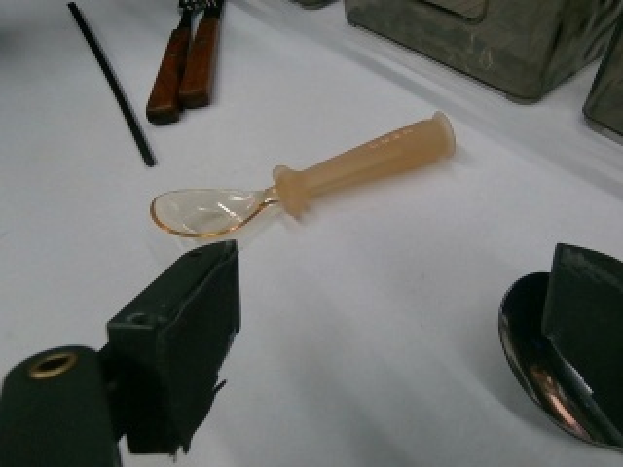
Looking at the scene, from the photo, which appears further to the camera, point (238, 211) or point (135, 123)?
point (135, 123)

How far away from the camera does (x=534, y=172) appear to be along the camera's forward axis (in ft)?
0.570

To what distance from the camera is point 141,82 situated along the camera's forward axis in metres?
0.275

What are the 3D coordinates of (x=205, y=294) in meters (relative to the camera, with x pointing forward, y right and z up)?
(0.076, -0.018, -0.011)

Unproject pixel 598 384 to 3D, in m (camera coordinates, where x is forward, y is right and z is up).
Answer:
(0.072, 0.052, -0.027)

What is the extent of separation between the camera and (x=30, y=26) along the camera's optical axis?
1.181 ft

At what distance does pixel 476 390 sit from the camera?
12.3 centimetres

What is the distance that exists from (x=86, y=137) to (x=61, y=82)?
0.247ft

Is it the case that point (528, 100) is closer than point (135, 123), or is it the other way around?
point (528, 100)

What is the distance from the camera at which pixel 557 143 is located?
0.182 metres

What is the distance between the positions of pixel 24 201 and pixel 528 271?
22.9cm

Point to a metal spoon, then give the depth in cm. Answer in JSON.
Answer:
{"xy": [542, 374], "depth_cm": 10.7}

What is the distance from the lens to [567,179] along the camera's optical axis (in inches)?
6.61

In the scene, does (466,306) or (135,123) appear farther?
(135,123)

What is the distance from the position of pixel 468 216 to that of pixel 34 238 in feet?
0.618

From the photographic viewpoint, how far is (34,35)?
34.6 centimetres

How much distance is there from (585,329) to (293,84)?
0.209 m

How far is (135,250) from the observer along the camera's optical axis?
0.602 feet
